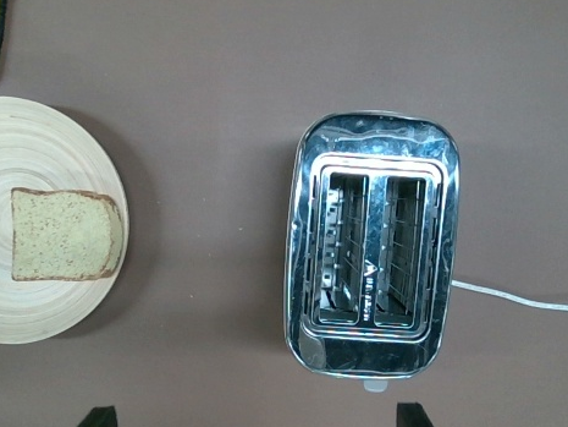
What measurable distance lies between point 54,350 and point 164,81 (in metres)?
0.384

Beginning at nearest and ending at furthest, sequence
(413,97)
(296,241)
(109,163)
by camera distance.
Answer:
(296,241), (109,163), (413,97)

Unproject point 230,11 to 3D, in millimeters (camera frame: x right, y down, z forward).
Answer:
(-67, -252, 605)

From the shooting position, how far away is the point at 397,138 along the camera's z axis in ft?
1.400

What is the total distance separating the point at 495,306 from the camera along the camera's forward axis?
0.612 metres

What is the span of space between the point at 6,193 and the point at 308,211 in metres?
0.414

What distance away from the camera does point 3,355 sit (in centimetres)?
62.6

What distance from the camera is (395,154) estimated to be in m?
0.427

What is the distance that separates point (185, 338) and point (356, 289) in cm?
27.5

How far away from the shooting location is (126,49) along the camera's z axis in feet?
1.999

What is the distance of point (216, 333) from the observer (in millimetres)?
619

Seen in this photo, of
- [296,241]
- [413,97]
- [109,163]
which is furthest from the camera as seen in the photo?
[413,97]

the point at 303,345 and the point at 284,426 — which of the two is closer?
the point at 303,345

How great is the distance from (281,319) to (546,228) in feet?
1.199

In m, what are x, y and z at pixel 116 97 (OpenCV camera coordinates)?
(-0.213, -0.147, 0.612)

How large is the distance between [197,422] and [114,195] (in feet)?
1.050

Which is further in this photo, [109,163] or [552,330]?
[552,330]

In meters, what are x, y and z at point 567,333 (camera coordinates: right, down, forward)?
(0.377, 0.159, 0.611)

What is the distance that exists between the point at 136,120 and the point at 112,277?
0.201 m

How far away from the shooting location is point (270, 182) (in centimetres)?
61.1

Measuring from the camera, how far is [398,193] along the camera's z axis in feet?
1.835

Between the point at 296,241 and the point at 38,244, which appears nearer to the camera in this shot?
the point at 296,241

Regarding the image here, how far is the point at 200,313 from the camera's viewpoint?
61.9cm
